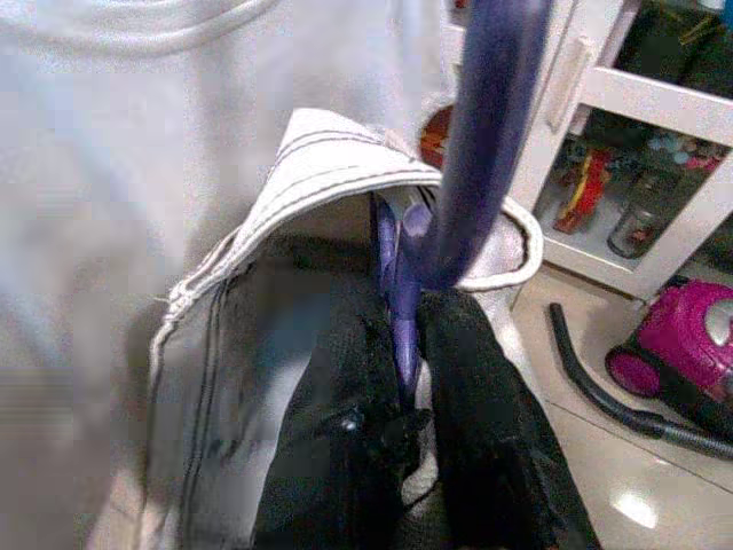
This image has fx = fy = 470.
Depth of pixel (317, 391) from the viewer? 6.7 cm
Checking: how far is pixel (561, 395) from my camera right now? 90.2 cm
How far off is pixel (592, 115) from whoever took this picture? 85.3 cm
